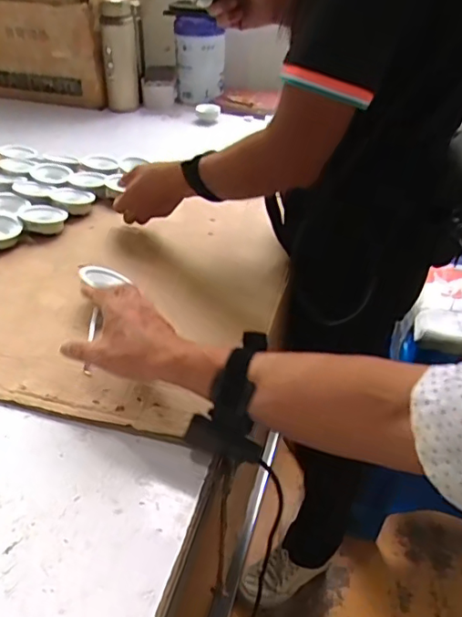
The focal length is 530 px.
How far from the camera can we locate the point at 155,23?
1.506m

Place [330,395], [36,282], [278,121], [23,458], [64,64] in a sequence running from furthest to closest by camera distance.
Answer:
[64,64] > [36,282] > [278,121] > [23,458] > [330,395]

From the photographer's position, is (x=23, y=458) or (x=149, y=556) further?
(x=23, y=458)

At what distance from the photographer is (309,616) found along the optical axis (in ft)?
3.737

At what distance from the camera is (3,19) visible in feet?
4.546

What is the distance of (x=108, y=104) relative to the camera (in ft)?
4.852

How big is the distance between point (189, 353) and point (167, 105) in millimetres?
1209

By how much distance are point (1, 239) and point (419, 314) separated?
75.7 centimetres

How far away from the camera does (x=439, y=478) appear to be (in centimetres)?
34.8

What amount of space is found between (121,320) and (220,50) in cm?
119.6

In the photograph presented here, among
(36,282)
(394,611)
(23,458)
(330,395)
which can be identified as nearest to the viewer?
(330,395)

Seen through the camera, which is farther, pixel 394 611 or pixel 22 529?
pixel 394 611

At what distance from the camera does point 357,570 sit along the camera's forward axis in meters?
1.219

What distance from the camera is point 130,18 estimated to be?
1.328 m

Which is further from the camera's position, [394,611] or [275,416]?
[394,611]

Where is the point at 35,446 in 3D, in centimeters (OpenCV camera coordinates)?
(-18.8, 13.2, 50.0)

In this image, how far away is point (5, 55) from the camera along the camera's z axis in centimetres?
144.0

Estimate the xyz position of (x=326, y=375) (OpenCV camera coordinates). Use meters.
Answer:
(0.074, 0.052, 0.416)

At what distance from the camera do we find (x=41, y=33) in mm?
1366

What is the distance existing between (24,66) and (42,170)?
59.6 centimetres

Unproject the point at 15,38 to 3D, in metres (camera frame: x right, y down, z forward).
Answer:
(-0.557, -0.695, 1.402)

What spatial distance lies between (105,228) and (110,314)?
399mm

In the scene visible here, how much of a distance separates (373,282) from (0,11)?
3.881 ft
